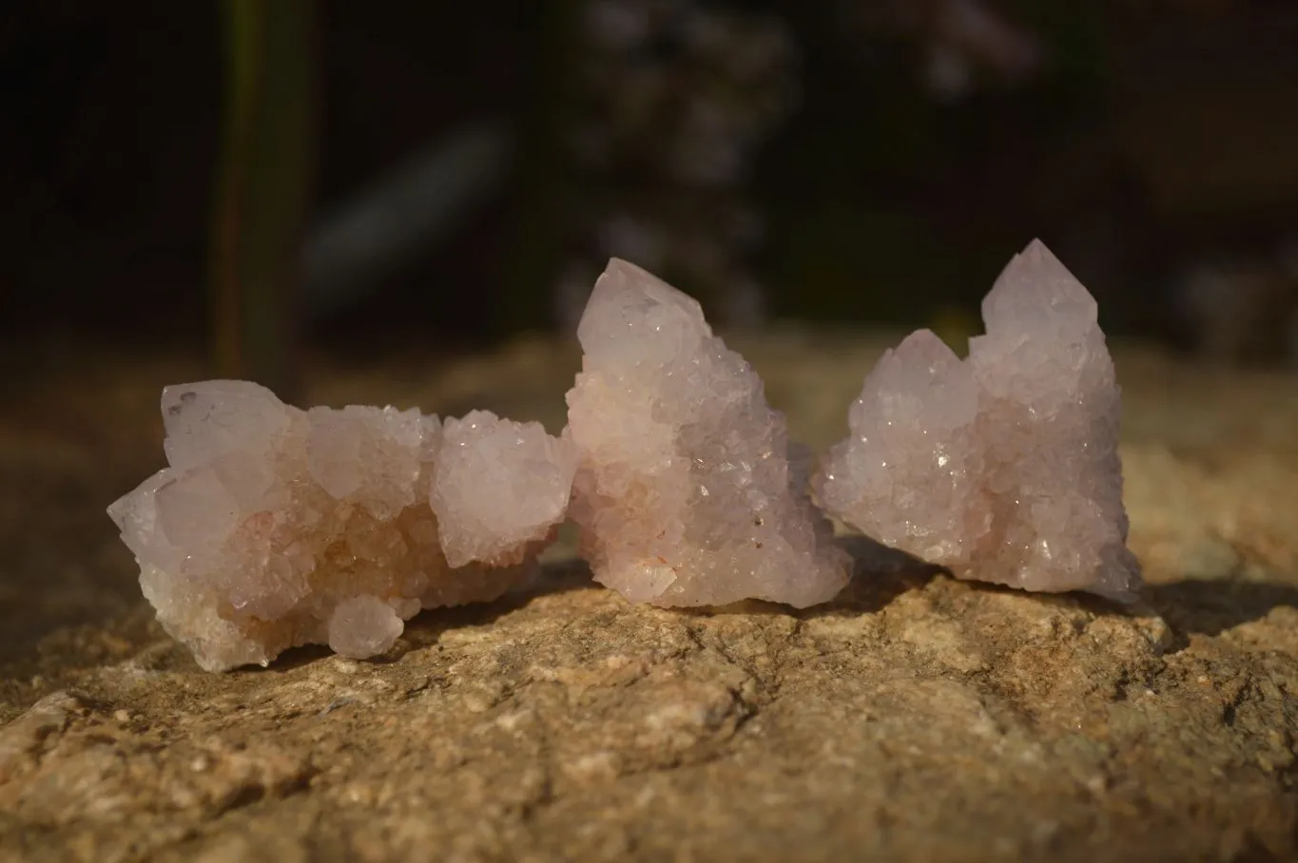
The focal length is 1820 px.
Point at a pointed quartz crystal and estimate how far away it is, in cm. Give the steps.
Position in the image: (996, 444)
Opposite edges: (962, 576), (1048, 249)
Size in the image = sqrt((1048 - 962)^2 + (576 - 249)^2) = 338 px
Actual size ≈ 3.9 cm
Distance from the camera = focal length * actual size / size in the image = 1820 * 3.9 / 338 = 21.0 cm
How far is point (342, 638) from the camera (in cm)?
20.6
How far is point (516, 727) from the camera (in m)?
0.186
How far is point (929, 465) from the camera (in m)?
0.209
